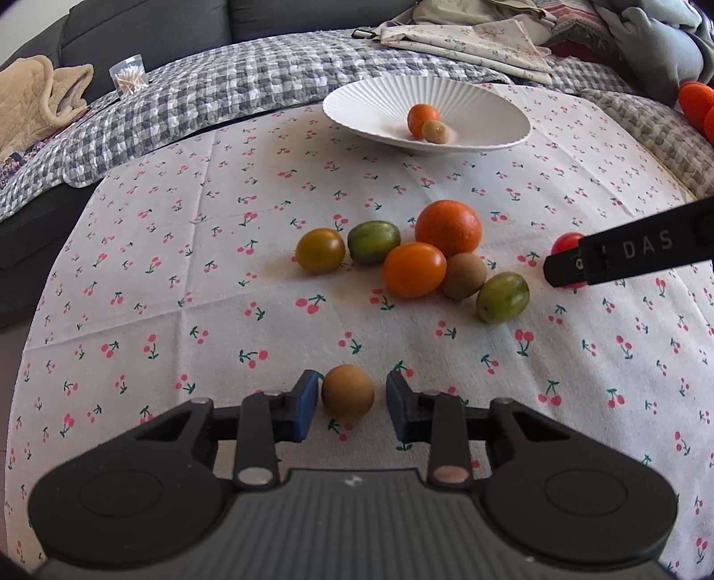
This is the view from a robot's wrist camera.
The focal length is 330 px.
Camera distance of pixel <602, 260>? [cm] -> 10.8 centimetres
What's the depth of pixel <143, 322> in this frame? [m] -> 0.202 metres
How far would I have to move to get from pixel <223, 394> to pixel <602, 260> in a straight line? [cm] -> 19.8 centimetres
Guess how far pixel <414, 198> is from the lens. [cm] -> 25.6 centimetres
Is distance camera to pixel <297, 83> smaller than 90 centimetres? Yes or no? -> Yes
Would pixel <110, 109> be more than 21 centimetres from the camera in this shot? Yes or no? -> Yes
